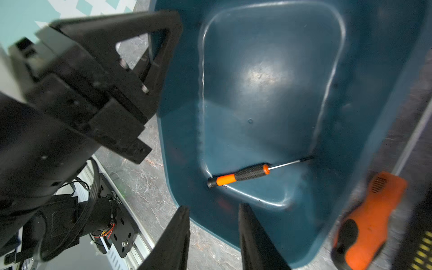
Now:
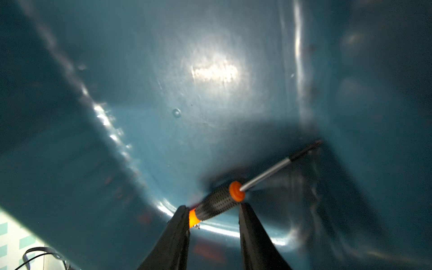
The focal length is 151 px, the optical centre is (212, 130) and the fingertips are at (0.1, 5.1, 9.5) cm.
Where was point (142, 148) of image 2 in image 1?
[215, 130]
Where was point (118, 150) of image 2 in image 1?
[199, 126]
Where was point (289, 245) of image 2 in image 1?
[280, 207]
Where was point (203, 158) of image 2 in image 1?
[250, 149]
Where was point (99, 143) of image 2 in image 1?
[194, 119]
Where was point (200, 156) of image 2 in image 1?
[249, 148]
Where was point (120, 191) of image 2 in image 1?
[192, 150]
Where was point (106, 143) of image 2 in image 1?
[196, 120]
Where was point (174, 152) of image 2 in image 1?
[235, 139]
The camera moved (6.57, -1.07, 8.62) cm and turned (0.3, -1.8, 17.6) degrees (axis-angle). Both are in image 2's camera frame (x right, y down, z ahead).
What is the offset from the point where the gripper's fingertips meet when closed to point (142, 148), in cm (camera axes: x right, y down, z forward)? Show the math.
Match in image 1: (215, 130)
Lens distortion: small
Corrected for the turn = (215, 130) rotated by (-0.3, 1.8, -17.6) degrees = (220, 129)
Parallax in x = 220 − 142 = 78 px
Pixels from centre = 220 − 212 = 8 px
Depth = (focal length × move right − pixels from centre × move ahead) ÷ parallax = (151 × 6.57 − 8 × 8.62) ÷ 78 = (992.07 − 68.96) ÷ 78 = 923.11 ÷ 78 = 11.8 cm
Right of the camera = (x − centre x) × depth ÷ focal length = (142 − 212) × 11.8 ÷ 151 = -5.5 cm
Down from the camera = (y − centre y) × depth ÷ focal length = (148 − 130) × 11.8 ÷ 151 = 1.4 cm
From the fingertips = (right, down, depth) − fingertips = (-5.5, 1.4, 11.8) − (0.1, 5.1, 9.5) = (-5.6, -3.7, 2.3) cm
Between the fingers? no
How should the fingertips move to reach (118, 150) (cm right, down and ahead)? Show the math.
Match in image 1: (199, 126)
Lens distortion: small
Corrected for the turn = (199, 126) rotated by (-0.3, 1.8, -17.6) degrees = (203, 130)
Parallax in x = 203 − 118 = 85 px
Pixels from centre = 203 − 212 = -9 px
Depth = (focal length × move right − pixels from centre × move ahead) ÷ parallax = (151 × 6.57 − (-9) × 8.62) ÷ 85 = (992.07 − (-77.58)) ÷ 85 = 1069.65 ÷ 85 = 12.6 cm
Right of the camera ≈ -7.9 cm
Down from the camera ≈ 1.5 cm
From the fingertips = (right, down, depth) − fingertips = (-7.9, 1.5, 12.6) − (0.1, 5.1, 9.5) = (-8.0, -3.6, 3.1) cm
Between the fingers? no
